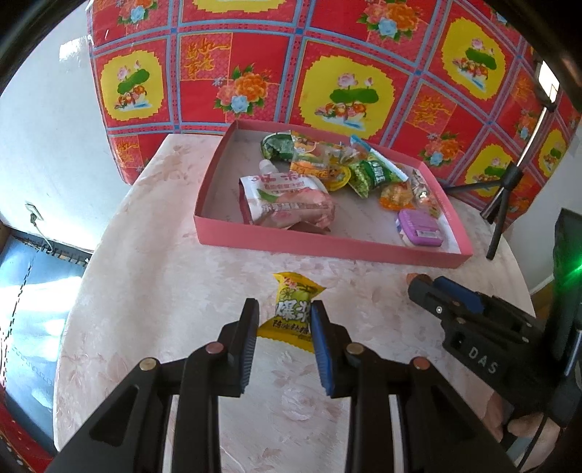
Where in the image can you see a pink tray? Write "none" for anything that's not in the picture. column 327, row 247
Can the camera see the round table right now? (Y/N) Y
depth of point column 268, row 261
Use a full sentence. The camera is separated from point column 268, row 261 by 172 mm.
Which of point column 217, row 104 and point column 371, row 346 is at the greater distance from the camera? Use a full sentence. Measured from the camera, the farther of point column 217, row 104 and point column 371, row 346 is point column 217, row 104.
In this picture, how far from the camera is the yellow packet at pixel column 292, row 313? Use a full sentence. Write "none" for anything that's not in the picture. From where the picture was taken, the yellow packet at pixel column 292, row 313 is about 113 mm away.
